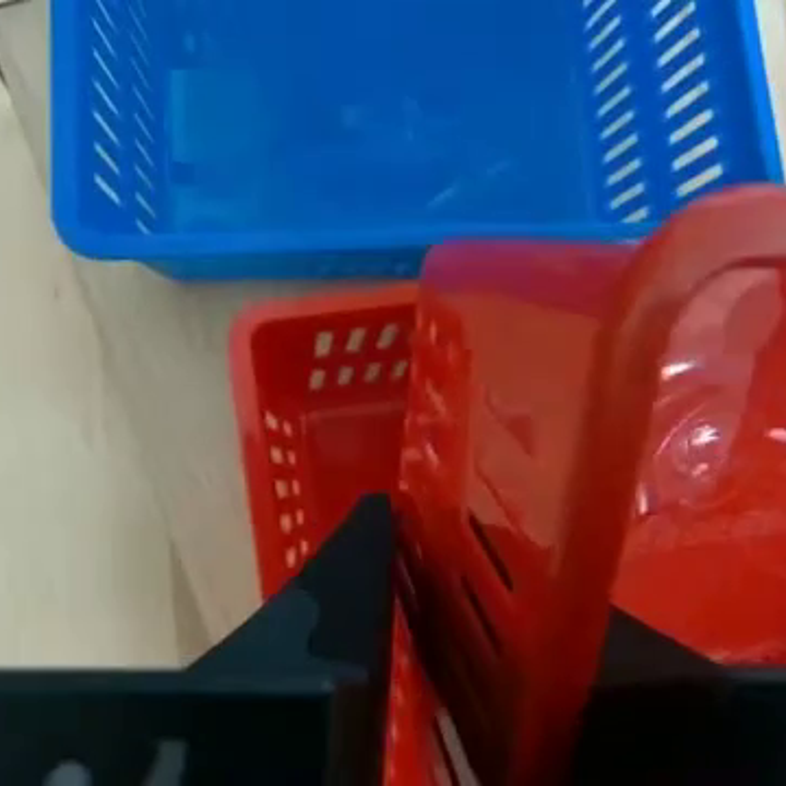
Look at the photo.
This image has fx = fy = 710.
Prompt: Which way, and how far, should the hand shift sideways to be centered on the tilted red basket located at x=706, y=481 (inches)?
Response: 2.5 in right

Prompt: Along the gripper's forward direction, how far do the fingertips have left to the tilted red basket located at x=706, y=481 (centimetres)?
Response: 3.6 cm

